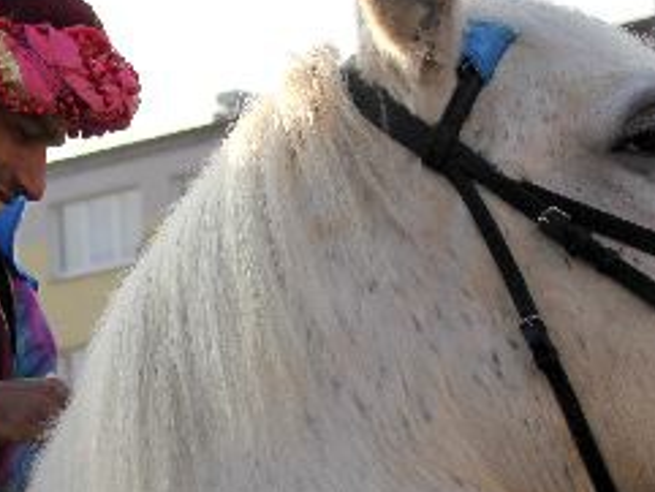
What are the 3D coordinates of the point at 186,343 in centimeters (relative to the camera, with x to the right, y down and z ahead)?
(-22, 15, 342)

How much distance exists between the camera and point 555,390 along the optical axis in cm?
330

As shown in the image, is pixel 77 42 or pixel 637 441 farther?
pixel 77 42

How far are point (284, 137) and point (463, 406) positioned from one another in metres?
0.55

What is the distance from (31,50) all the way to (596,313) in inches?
49.6

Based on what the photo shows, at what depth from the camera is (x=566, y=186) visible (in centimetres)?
342

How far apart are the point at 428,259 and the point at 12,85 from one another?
967 millimetres

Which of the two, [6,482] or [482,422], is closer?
[482,422]

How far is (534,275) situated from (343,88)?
0.47 metres

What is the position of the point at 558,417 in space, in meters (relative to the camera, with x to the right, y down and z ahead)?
(0.35, 0.26, 3.30)

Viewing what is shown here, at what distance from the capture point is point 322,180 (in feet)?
11.4

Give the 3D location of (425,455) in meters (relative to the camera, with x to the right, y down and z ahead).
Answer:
(0.15, 0.32, 3.33)

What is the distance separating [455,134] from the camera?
3453 mm

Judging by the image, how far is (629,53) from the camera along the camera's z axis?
3.61m

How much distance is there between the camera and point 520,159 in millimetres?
3450

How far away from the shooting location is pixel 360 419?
132 inches

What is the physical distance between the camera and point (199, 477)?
3364 mm

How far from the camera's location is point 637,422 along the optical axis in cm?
330

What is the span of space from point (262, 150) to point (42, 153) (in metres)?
0.76

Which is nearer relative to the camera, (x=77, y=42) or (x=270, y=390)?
(x=270, y=390)

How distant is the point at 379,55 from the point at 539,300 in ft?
1.64
